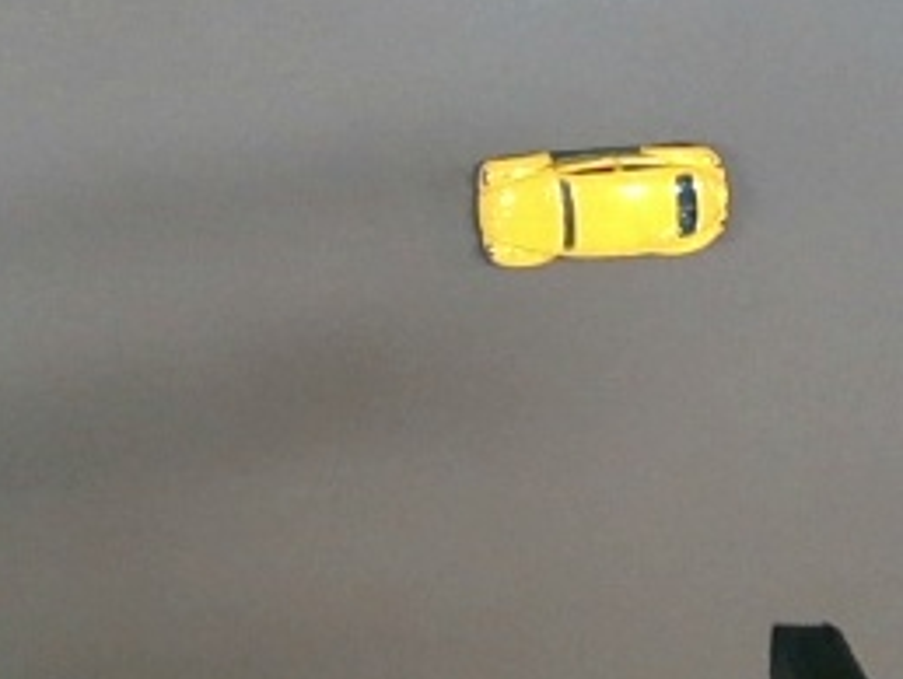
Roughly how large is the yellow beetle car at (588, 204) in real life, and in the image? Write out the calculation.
Real size ≈ 10.6 cm
Endpoints: (477, 212), (725, 196)
Size in pixels = √((725 - 477)² + (212 - 196)²) = 249 px
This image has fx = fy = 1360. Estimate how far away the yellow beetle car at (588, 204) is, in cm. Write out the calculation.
Depth = focal length · real size / size in pixels = 1360 · 10.6 / 249 = 57.9 cm
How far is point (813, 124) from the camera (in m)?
0.593
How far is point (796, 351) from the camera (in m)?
0.605
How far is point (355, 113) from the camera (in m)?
0.600
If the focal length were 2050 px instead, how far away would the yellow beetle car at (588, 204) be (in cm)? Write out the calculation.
Depth = focal length · real size / size in pixels = 2050 · 10.6 / 249 = 87.3 cm
